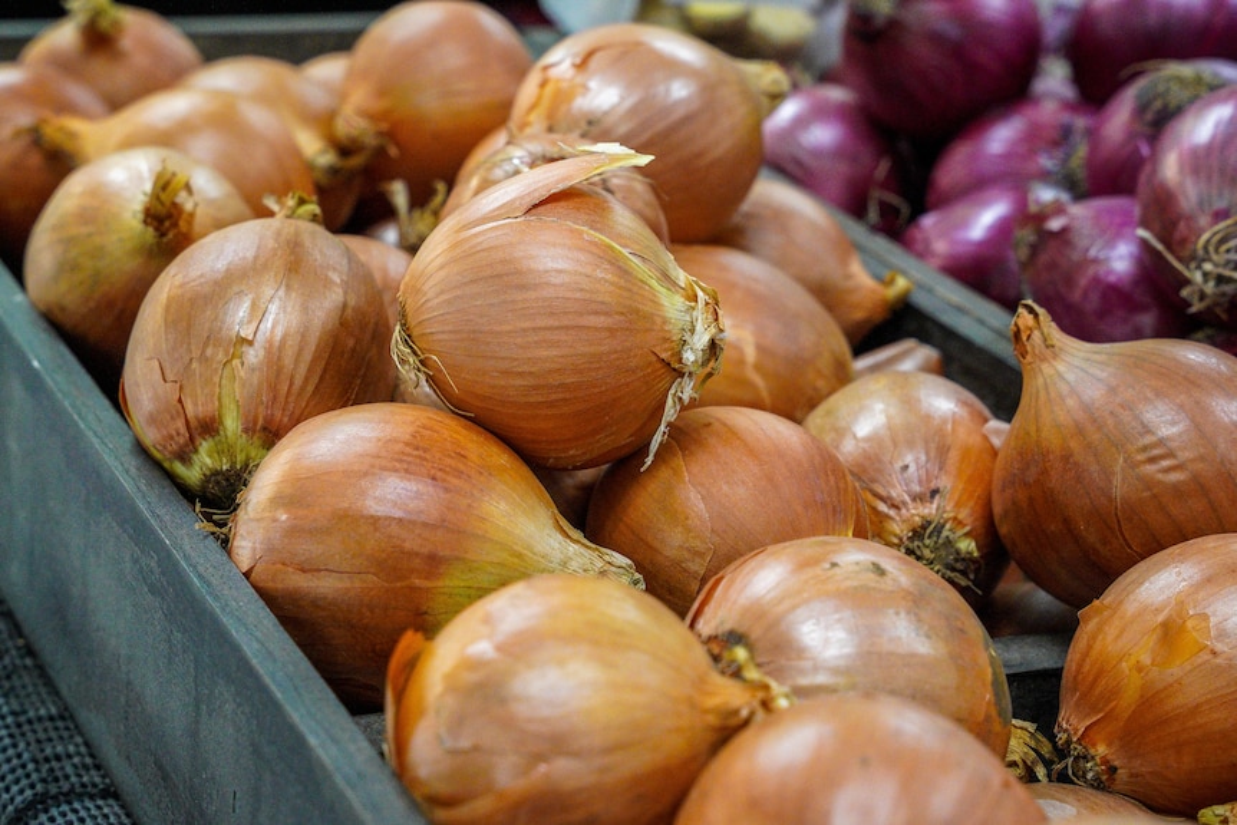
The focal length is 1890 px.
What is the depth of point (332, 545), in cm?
42.6
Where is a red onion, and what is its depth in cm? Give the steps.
Position in the image: (1095, 271)
Edges: (1029, 208), (1180, 336)
Size in pixels = sqrt((1180 - 1029)^2 + (336 - 208)^2) = 198 px
Physical size: about 6.5 cm
Depth = focal length * physical size / size in pixels = 1890 * 6.5 / 198 = 62.0 cm
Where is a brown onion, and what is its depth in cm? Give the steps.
Position in the image: (392, 533)
Edges: (228, 553), (624, 558)
Size in pixels = sqrt((624 - 228)^2 + (558 - 553)^2) = 396 px
Physical size: about 9.0 cm
Depth = focal length * physical size / size in pixels = 1890 * 9.0 / 396 = 43.0 cm
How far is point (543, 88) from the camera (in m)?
0.568
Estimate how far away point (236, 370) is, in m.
0.466
